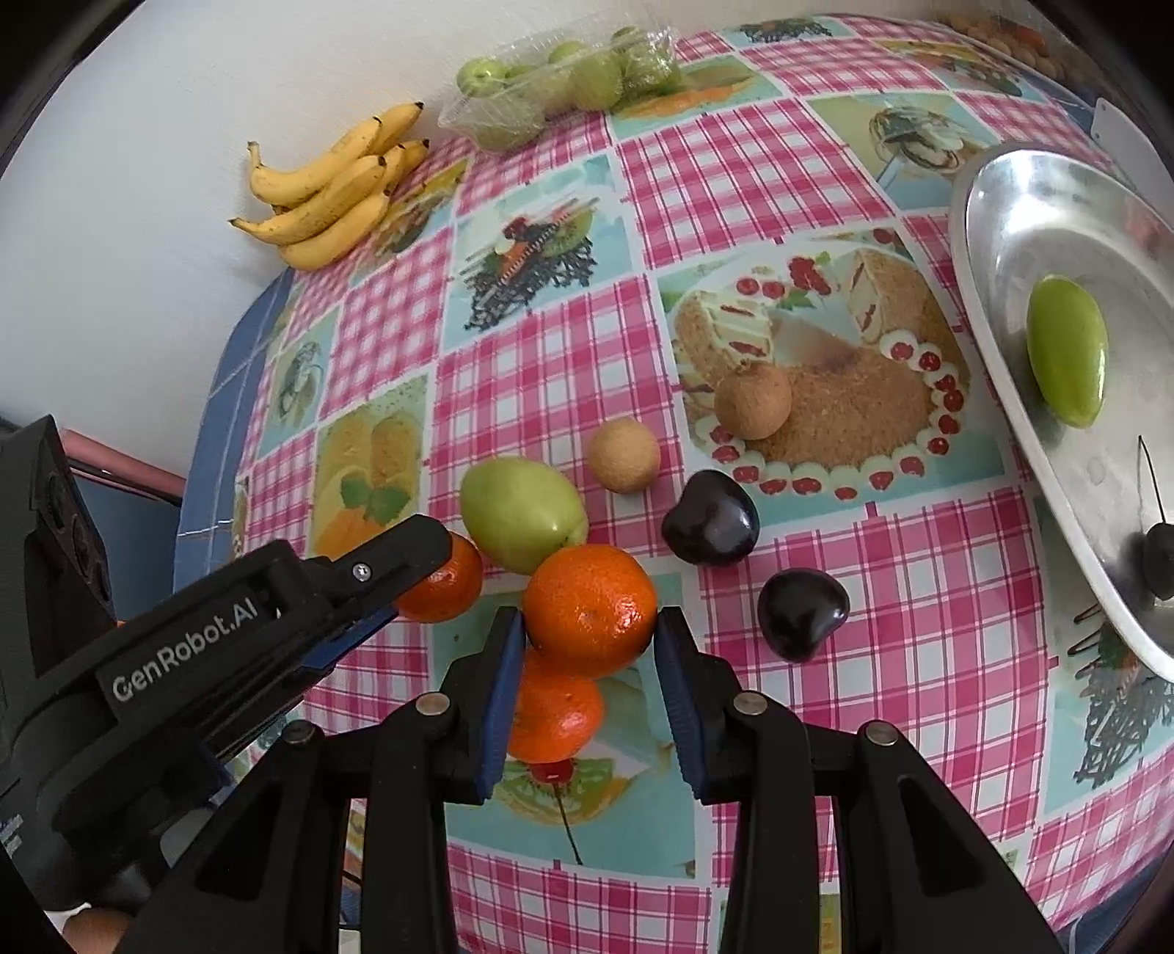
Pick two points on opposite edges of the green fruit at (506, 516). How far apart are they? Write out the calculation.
Actual size ≈ 3.9 cm
Edges: (471, 538), (567, 480)
Size in the image = sqrt((567 - 471)^2 + (538 - 480)^2) = 112 px
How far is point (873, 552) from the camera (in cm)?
12.0
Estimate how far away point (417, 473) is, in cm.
21.9
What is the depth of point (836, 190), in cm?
14.8
